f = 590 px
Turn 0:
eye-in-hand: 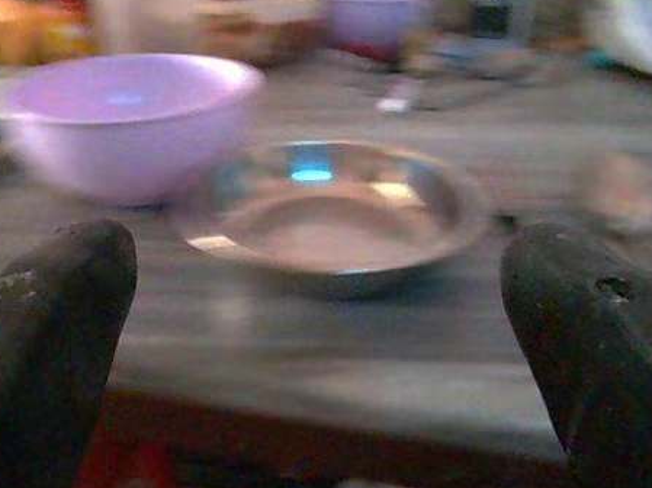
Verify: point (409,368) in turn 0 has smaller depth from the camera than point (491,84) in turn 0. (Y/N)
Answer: Y
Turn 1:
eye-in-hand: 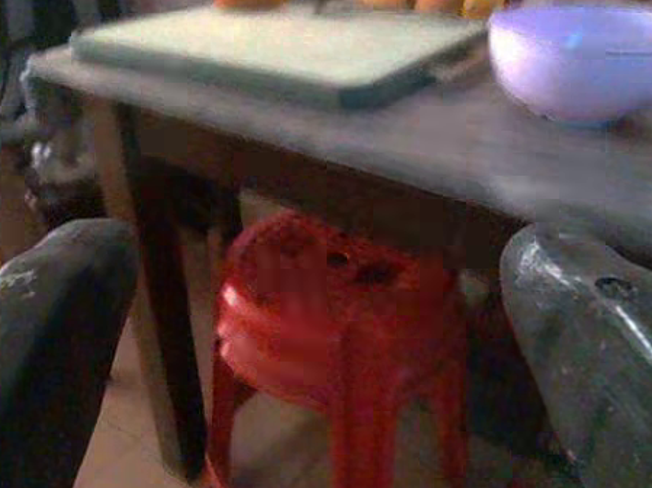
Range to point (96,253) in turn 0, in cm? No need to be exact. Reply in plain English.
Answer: I'd estimate 8 centimeters.
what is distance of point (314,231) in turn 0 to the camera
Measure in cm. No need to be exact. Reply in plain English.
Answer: It's about 31 centimeters away.
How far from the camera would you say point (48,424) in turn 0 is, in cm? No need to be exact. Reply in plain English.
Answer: 7 centimeters or so.
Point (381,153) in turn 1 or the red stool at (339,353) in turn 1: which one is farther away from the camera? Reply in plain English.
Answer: Probably the red stool at (339,353) in turn 1.
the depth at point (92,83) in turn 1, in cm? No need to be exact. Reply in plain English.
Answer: Point (92,83) in turn 1 sits about 56 centimeters away.
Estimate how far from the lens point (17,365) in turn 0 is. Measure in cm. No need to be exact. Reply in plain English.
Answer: Around 6 centimeters.
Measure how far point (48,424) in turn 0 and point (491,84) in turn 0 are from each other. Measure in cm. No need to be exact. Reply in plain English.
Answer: About 56 centimeters.
